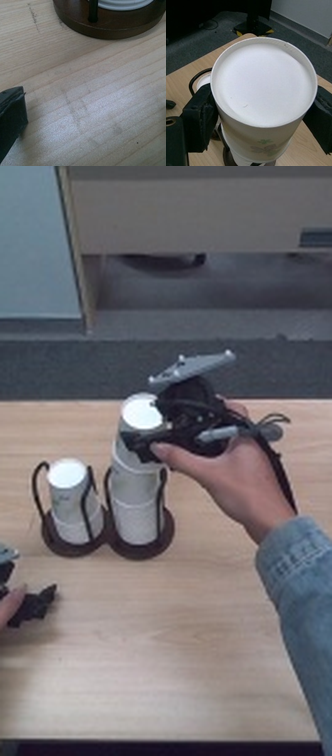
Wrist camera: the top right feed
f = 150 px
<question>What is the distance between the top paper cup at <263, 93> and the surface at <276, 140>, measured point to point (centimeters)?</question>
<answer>2.5 centimeters.</answer>
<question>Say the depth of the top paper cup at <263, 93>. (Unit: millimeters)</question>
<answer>80 millimeters.</answer>
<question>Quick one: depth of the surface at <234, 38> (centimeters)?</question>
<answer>154.2 centimeters.</answer>
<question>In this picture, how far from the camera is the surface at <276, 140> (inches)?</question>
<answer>3.1 inches.</answer>
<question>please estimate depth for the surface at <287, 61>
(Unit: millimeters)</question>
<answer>90 millimeters.</answer>
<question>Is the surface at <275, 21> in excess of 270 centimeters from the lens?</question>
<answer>No.</answer>
